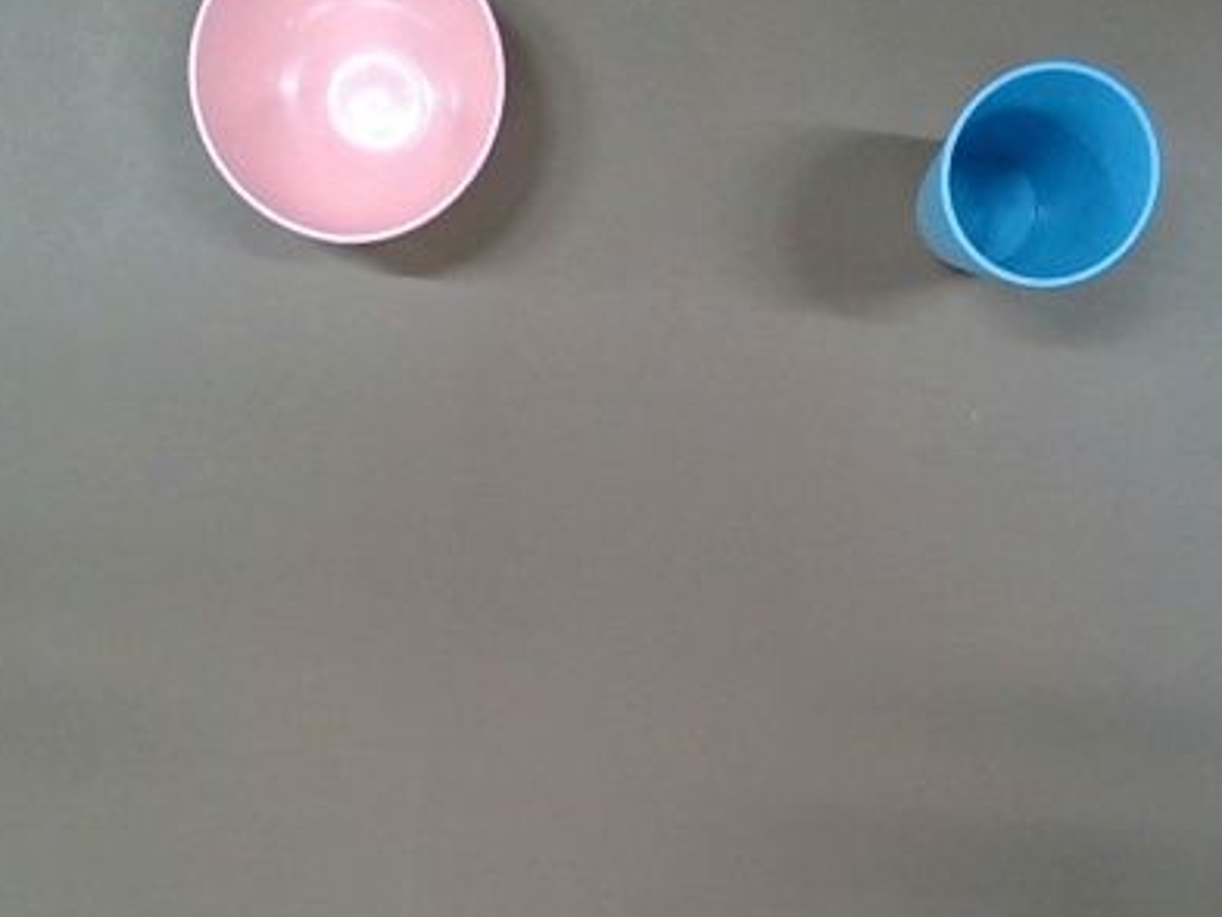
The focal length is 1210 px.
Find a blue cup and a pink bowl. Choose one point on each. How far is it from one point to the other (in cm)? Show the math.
Blue cup: at (1042, 182), depth: about 54.7 cm
Pink bowl: at (347, 57), depth: about 54.6 cm
Gap across the image: about 32.1 cm
Depth gap = 54.7 - 54.6 = 0.1 cm
Straight-line distance = sqrt(gap across the image^2 + depth gap^2) = sqrt(32.1^2 + 0.1^2) = 32.1 cm
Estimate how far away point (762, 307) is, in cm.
57.4
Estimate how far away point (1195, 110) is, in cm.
55.4
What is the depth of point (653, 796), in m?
0.616
